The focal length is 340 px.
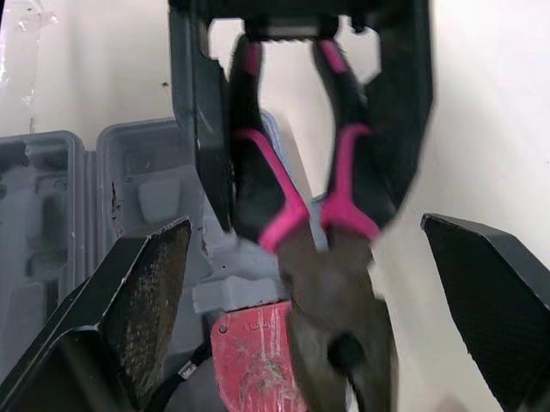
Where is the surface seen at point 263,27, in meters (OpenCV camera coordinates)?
(-0.004, -0.063, 0.117)

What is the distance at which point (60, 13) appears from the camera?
29.5 cm

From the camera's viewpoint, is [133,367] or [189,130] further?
[189,130]

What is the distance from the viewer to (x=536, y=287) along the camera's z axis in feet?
0.20

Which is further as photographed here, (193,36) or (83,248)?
(83,248)

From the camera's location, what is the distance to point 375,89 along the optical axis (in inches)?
4.47

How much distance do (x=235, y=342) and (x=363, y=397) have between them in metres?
0.12

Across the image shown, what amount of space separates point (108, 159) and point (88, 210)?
34 millimetres

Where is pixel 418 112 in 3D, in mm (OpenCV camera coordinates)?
(40, -27, 95)

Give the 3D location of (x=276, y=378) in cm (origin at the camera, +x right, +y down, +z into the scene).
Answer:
(0.0, 8.8, 17.1)

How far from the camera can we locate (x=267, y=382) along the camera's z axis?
17.0cm

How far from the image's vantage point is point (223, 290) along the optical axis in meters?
0.20

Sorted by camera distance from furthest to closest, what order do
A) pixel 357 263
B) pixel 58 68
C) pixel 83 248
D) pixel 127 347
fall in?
1. pixel 58 68
2. pixel 83 248
3. pixel 357 263
4. pixel 127 347

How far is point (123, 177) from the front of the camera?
21.2 cm

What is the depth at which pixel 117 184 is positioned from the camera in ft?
0.68

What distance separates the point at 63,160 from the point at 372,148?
0.655 feet

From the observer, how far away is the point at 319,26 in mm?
123

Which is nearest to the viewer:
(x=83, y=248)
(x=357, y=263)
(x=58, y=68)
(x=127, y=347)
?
(x=127, y=347)

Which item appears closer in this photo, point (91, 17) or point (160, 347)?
point (160, 347)

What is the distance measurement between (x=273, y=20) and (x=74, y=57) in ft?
0.78

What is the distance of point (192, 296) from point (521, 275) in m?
0.17

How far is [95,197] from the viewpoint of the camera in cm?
20.7

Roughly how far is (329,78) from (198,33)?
0.06 m
